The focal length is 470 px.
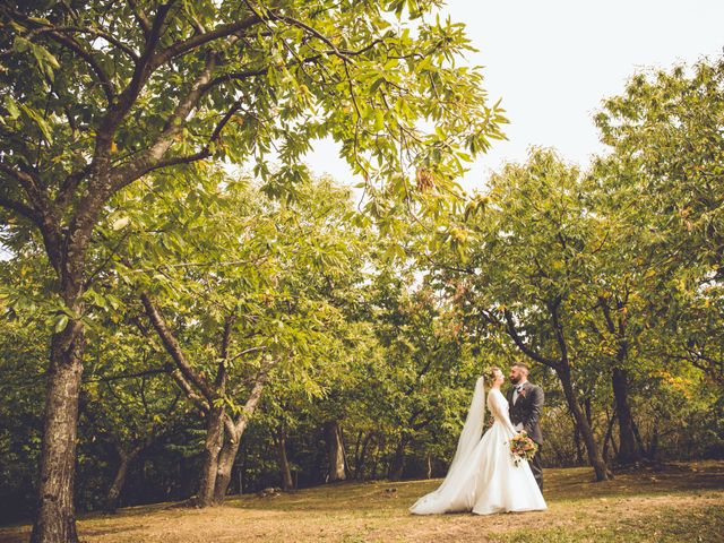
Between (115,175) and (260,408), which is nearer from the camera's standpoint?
(115,175)

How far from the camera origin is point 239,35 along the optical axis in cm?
679

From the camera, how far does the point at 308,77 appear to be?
5.59 metres

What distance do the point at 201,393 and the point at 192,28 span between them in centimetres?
982

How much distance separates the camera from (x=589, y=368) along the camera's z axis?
17953 mm

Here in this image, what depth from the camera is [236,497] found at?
25.1 metres

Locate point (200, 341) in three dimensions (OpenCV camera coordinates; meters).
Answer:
(-5.78, 2.49, 16.67)

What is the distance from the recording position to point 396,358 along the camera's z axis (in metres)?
22.8

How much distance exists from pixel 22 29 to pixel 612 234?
15440mm

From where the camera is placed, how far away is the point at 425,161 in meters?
4.74

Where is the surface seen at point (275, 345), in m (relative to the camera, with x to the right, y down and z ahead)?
(-1.38, 1.18, 7.44)

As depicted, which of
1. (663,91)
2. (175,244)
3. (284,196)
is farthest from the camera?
(663,91)

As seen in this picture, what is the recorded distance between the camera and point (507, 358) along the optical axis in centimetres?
1770

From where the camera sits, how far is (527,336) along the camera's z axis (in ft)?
54.3

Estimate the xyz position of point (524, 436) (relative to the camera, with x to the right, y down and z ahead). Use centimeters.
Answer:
(294, 299, 844)

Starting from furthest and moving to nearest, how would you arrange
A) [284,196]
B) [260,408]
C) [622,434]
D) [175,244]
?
[260,408] > [622,434] > [284,196] > [175,244]

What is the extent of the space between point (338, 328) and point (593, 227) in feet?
31.1

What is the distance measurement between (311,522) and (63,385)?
6.17 metres

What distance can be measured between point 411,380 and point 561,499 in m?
14.5

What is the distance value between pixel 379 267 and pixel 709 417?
62.2 feet

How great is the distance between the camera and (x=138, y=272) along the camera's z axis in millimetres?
5691

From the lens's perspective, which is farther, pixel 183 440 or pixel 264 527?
pixel 183 440

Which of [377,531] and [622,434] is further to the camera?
[622,434]
